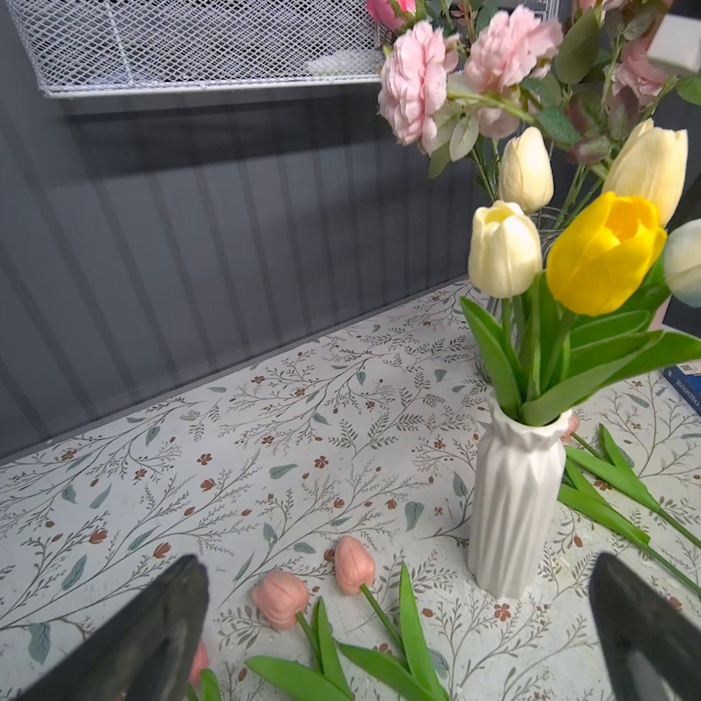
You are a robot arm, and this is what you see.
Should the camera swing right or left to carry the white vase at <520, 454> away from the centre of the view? left
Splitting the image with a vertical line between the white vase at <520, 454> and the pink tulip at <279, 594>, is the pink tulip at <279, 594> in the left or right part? left
